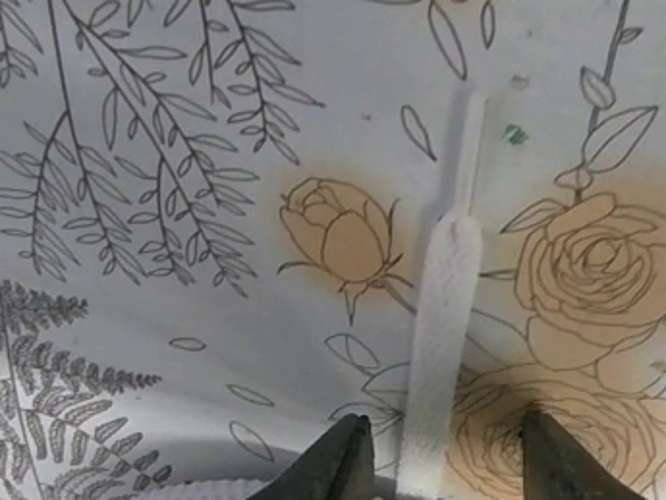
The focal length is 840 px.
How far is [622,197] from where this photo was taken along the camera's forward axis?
11.3 cm

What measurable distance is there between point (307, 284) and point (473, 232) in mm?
29

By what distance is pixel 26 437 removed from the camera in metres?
0.179

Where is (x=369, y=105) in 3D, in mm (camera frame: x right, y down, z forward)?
(5, -19, 114)

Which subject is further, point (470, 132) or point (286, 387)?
point (286, 387)

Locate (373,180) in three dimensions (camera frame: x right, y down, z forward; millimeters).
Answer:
(6, -10, 122)

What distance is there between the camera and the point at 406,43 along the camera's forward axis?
10.8 cm

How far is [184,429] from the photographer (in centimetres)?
16.6

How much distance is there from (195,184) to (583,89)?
0.058m

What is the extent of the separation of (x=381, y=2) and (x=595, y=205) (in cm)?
4.0

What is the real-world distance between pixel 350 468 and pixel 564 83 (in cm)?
6.0

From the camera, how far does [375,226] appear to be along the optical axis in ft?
0.414

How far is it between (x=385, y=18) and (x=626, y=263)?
0.049 metres

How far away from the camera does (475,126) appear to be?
11.3 centimetres

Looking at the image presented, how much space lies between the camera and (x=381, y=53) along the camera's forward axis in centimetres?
11.0

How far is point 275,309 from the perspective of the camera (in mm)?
141

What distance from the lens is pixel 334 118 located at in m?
0.117

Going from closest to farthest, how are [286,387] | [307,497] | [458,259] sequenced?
1. [307,497]
2. [458,259]
3. [286,387]

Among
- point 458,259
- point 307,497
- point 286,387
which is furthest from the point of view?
point 286,387

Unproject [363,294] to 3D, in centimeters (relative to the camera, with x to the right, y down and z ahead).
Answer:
(0.5, 0.7, 13.5)

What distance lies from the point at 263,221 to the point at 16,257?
4.5 cm

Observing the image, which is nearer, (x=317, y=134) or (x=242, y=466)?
(x=317, y=134)

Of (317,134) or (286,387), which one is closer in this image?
(317,134)
